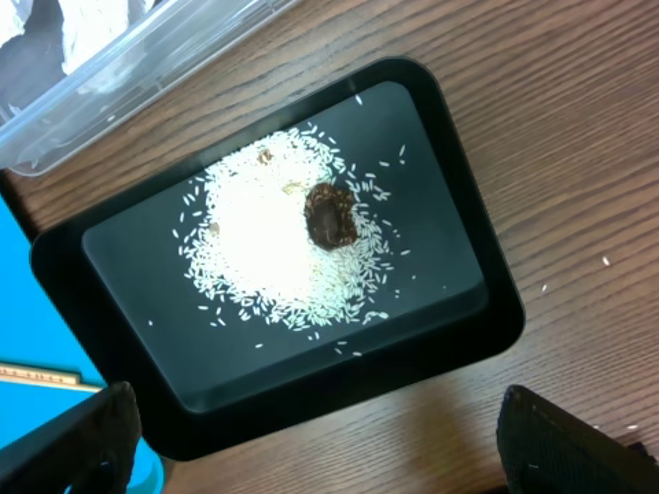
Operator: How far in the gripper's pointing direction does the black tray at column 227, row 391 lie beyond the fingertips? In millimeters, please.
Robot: 195
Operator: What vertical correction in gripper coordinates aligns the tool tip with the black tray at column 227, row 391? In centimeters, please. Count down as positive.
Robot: 18
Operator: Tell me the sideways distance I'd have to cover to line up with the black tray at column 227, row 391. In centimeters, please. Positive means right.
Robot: -7
